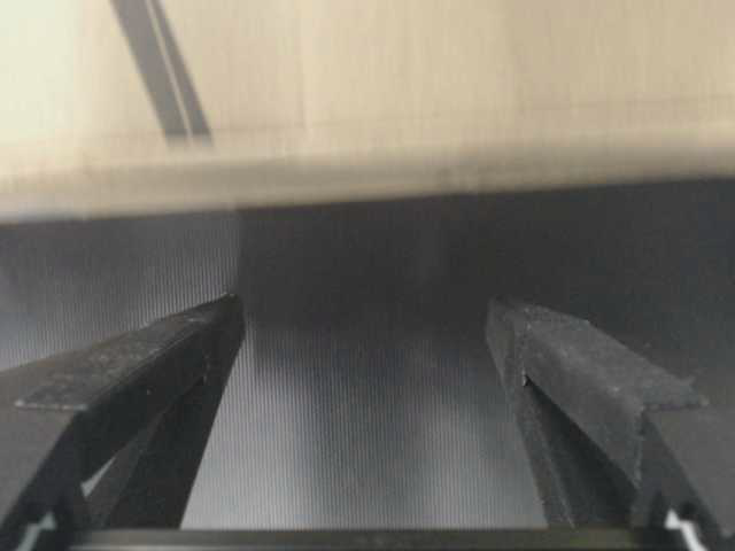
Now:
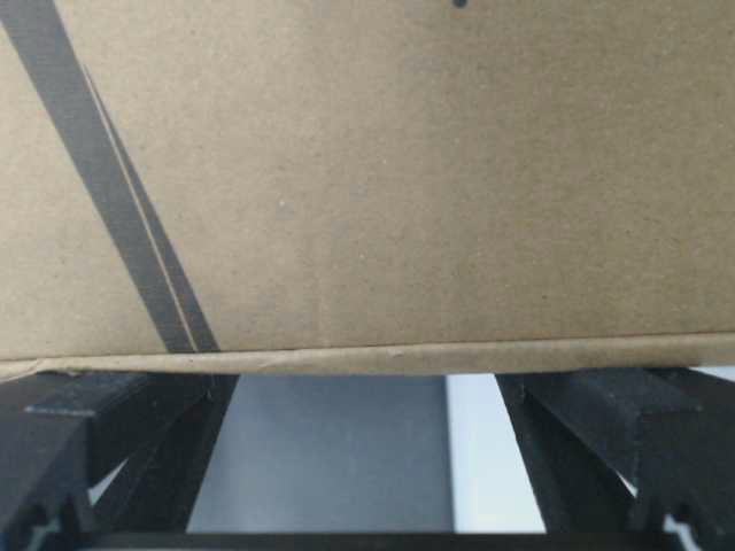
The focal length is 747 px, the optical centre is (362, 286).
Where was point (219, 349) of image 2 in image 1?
moved
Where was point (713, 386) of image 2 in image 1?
on the gripper
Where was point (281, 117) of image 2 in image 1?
out of view
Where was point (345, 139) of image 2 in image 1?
out of view
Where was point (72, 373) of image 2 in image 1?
moved
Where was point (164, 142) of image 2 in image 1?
out of view
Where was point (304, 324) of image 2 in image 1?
moved
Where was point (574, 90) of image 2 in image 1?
out of view
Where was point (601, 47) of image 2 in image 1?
out of view
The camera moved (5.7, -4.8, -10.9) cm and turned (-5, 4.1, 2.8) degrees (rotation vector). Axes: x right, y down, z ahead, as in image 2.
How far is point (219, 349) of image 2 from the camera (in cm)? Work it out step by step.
Match in image 1: it moved, so can't triangulate
Depth ≈ 11.3 cm
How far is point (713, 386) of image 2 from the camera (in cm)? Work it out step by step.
Match in image 1: it moves with the camera, so can't triangulate
Depth ≈ 10.2 cm
